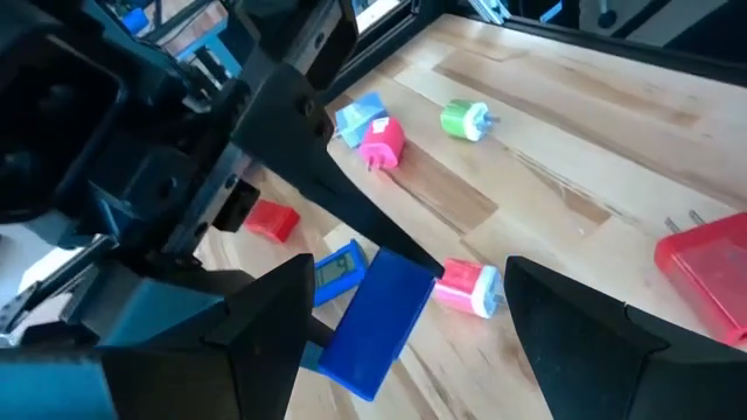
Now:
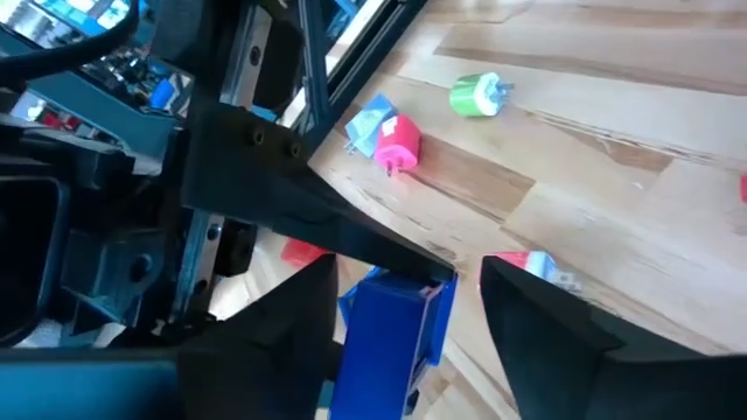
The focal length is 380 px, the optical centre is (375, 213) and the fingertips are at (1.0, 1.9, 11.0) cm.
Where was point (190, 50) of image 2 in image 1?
[278, 15]
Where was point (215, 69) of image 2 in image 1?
[281, 36]
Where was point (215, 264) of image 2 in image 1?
[219, 212]
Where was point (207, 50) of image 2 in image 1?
[283, 19]
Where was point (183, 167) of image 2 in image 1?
[238, 112]
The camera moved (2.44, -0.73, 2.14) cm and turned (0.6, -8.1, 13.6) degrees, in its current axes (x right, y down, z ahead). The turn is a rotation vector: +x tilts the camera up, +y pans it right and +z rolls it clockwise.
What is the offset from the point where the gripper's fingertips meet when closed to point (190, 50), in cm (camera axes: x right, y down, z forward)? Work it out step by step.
Same point in image 1: (278, 15)
Lens distortion: small
Corrected for the turn = (278, 15) rotated by (-0.6, 8.1, -13.6) degrees = (292, 47)
Shift in x = 292 - 190 = 102 px
Pixels from centre = 292 - 375 = -83 px
Depth = (focal length * move right - pixels from centre * move ahead) / shift = (380 * 2.44 - (-83) * 2.14) / 102 = (927.2 - (-177.62)) / 102 = 1104.82 / 102 = 10.8 cm
Right of the camera = (x - centre x) * depth / focal length = (190 - 375) * 10.8 / 380 = -5.3 cm
Down from the camera = (y - centre y) * depth / focal length = (50 - 213) * 10.8 / 380 = -4.6 cm
From the fingertips = (right, down, depth) - fingertips = (-5.3, -4.6, 10.8) - (1.0, 1.9, 11.0) = (-6.3, -6.5, -0.2) cm
Would the fingertips close on that exact spot? no
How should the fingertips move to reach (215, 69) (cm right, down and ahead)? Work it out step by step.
Same point in image 1: (281, 36)
Lens distortion: small
Corrected for the turn = (281, 36) rotated by (-0.6, 8.1, -13.6) degrees = (300, 66)
Shift in x = 300 - 215 = 85 px
Pixels from centre = 300 - 375 = -75 px
Depth = (focal length * move right - pixels from centre * move ahead) / shift = (380 * 2.44 - (-75) * 2.14) / 85 = (927.2 - (-160.5)) / 85 = 1087.7 / 85 = 12.8 cm
Right of the camera = (x - centre x) * depth / focal length = (215 - 375) * 12.8 / 380 = -5.4 cm
Down from the camera = (y - centre y) * depth / focal length = (69 - 213) * 12.8 / 380 = -4.9 cm
From the fingertips = (right, down, depth) - fingertips = (-5.4, -4.9, 12.8) - (1.0, 1.9, 11.0) = (-6.4, -6.8, 1.8) cm
Would the fingertips close on that exact spot? no
